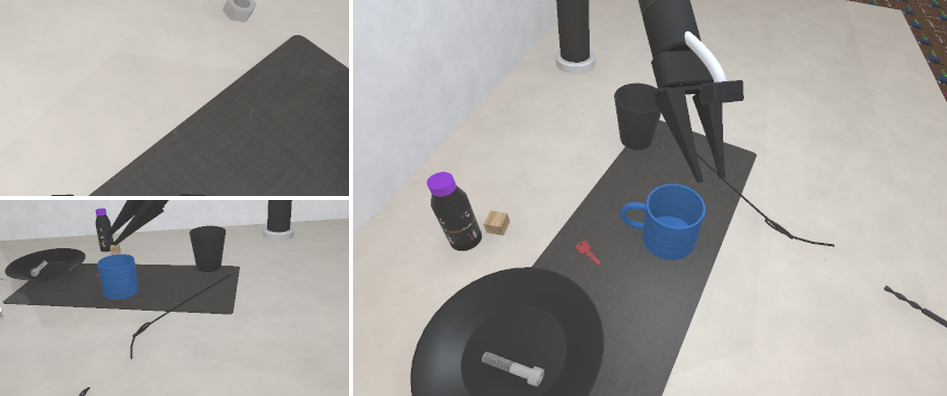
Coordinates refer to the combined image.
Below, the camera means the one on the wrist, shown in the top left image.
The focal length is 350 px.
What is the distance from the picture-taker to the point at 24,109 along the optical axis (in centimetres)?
24.8

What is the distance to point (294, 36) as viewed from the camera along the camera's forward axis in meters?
0.356

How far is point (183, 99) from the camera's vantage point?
286mm

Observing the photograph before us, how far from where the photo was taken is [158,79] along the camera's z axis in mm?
292

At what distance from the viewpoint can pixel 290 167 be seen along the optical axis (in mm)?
271

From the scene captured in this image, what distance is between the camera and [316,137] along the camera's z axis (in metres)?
0.292

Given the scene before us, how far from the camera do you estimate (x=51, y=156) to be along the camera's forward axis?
233 millimetres

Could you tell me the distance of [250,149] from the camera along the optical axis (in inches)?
10.71

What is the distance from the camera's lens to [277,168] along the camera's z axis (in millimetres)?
268
